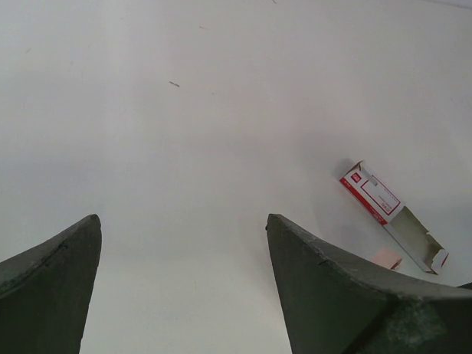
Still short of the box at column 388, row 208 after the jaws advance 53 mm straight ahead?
yes
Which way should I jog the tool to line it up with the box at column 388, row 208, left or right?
right
